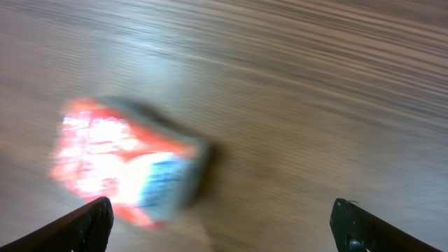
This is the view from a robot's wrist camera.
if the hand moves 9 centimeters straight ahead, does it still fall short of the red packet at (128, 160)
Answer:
No.
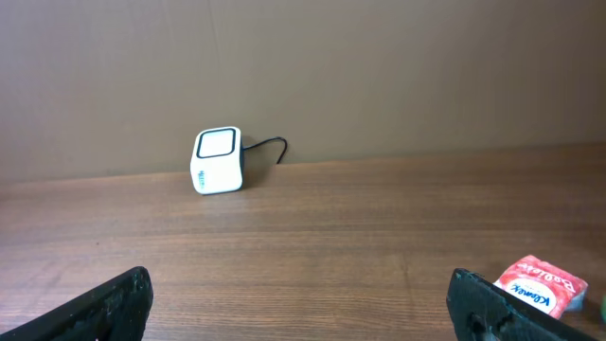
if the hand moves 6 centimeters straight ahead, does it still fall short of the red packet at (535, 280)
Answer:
Yes.
